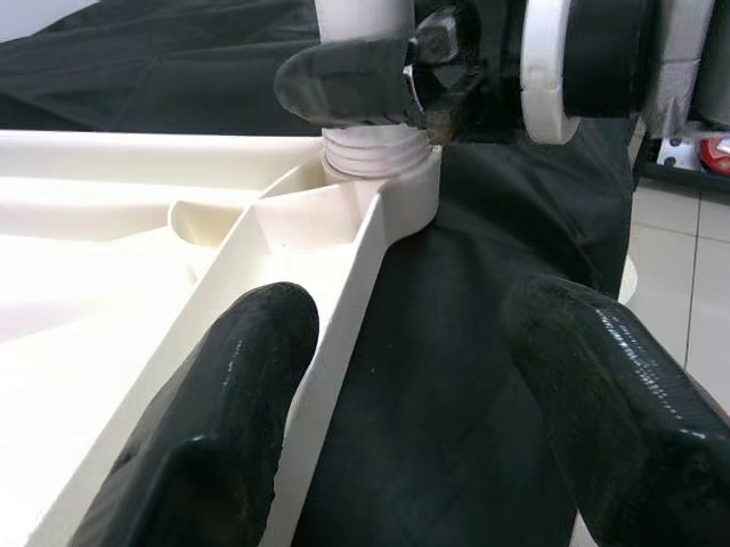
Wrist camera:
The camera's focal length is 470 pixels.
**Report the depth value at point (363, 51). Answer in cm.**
15.1 cm

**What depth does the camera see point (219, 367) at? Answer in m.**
0.066 m

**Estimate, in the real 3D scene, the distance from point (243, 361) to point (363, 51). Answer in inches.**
4.7 in

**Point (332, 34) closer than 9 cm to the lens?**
no

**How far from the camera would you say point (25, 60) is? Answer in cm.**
38.5 cm

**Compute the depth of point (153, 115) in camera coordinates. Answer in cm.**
31.2 cm

